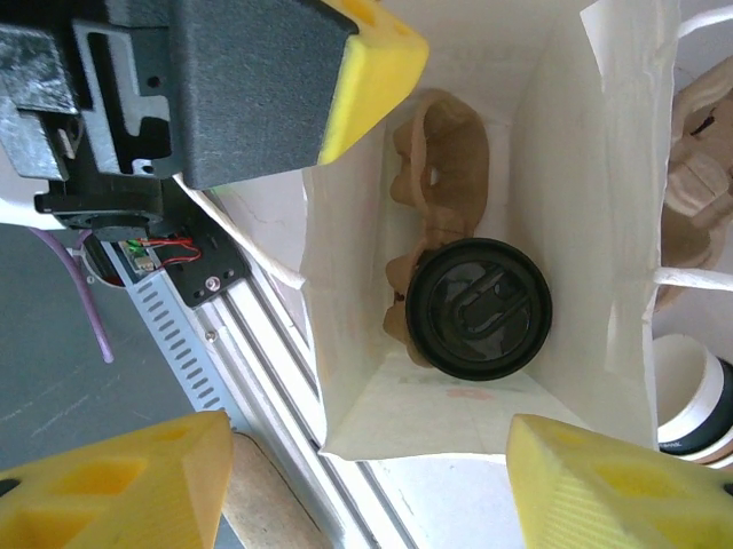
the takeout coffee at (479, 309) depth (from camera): 27 cm.
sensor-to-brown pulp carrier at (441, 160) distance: 39 cm.
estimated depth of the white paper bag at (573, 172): 22 cm.
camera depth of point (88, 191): 29 cm.
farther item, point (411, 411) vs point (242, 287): Point (242, 287).
